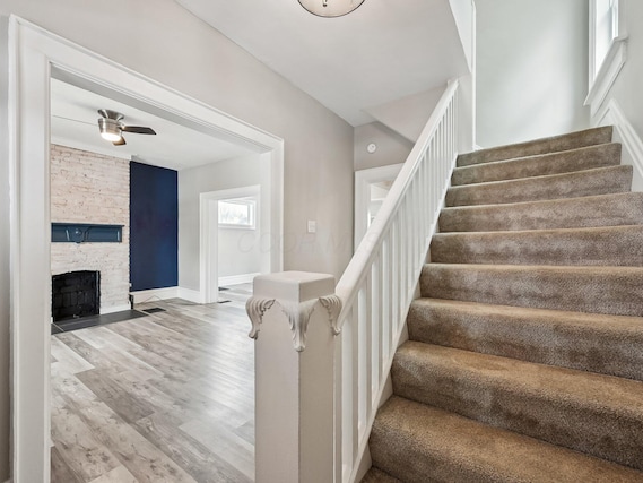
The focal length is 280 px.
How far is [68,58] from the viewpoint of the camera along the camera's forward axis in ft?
3.90

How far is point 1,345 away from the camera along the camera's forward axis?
3.35 ft

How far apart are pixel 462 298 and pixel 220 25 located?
2289mm

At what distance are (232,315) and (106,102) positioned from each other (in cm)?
315

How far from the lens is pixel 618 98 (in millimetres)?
1933

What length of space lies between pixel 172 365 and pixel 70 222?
3.19 meters

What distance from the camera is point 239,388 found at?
7.20 ft

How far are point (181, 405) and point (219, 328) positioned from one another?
1.79 m

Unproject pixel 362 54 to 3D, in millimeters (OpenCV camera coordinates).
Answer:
(309, -1453, 2167)

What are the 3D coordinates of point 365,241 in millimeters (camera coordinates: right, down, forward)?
(178, 0, 1147)

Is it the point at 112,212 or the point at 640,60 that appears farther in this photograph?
the point at 112,212

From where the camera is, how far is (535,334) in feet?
3.91

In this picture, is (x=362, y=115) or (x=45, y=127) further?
(x=362, y=115)

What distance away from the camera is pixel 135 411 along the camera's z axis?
1.85m

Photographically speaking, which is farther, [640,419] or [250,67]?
[250,67]

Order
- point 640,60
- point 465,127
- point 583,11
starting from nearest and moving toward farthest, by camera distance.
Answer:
point 640,60, point 465,127, point 583,11

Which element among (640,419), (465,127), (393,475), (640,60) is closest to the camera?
(640,419)

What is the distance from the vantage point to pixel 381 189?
6618mm

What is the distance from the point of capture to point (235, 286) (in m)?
6.85

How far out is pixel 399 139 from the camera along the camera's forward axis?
3.20m

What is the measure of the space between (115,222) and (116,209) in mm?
214

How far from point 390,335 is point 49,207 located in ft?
5.27

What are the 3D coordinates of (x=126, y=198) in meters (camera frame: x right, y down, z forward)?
(-3.41, -0.75, 4.63)
